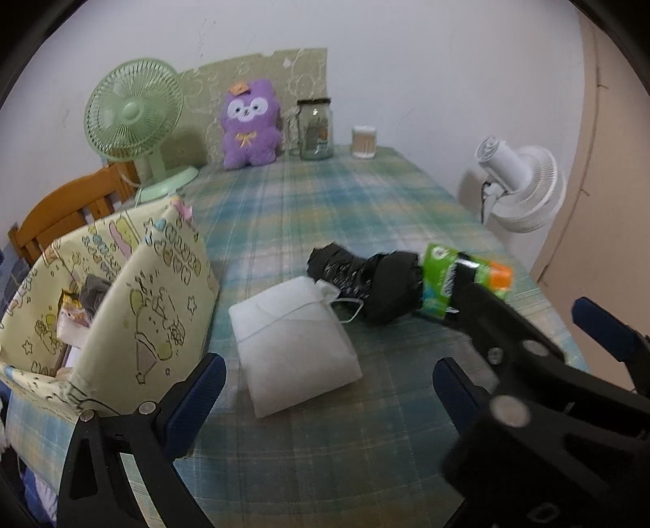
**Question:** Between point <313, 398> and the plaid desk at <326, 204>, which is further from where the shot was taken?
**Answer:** plaid desk at <326, 204>

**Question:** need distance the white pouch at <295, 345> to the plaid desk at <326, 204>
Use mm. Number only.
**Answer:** 235

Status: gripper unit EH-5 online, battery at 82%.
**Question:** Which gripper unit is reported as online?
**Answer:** Unit EH-5

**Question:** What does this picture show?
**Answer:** It shows a gripper's view of a plaid-covered table holding a fabric bin, a white pouch, a plush toy and other household items.

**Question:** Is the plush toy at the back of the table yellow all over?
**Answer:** No, the plush toy is mostly purple.

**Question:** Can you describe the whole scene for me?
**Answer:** A table with a plaid cloth stands against a pale wall, with a green fan, a purple plush toy, a glass jar and a small cup toward the back. Nearer the camera are a fabric bin with cartoon drawings, a white pouch with a cord, a black bundled item and a green packet. Dark gripper fingers show at the bottom, and a white fan is on the right.

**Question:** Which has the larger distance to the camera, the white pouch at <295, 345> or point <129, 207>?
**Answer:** point <129, 207>

